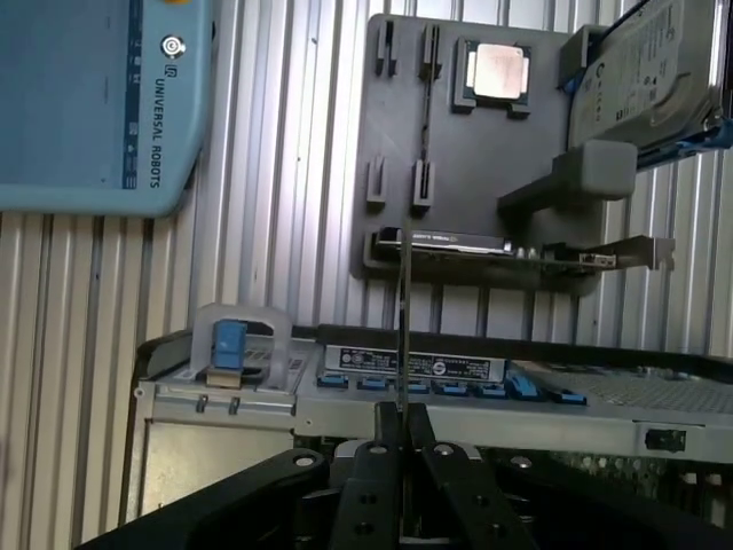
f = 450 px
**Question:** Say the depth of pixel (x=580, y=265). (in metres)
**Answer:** Maybe 0.298m.

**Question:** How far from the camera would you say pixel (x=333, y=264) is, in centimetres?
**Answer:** I'd say 37.2cm.

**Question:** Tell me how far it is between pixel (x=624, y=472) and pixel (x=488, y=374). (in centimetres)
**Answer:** It comes to 13.9cm.

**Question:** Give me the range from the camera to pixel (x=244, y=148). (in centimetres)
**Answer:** Pixel (x=244, y=148) sits about 36.8cm away.

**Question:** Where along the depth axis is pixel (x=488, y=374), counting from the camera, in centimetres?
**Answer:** Depth: 35.9cm.

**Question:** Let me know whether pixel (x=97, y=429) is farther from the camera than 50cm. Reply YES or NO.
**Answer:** NO

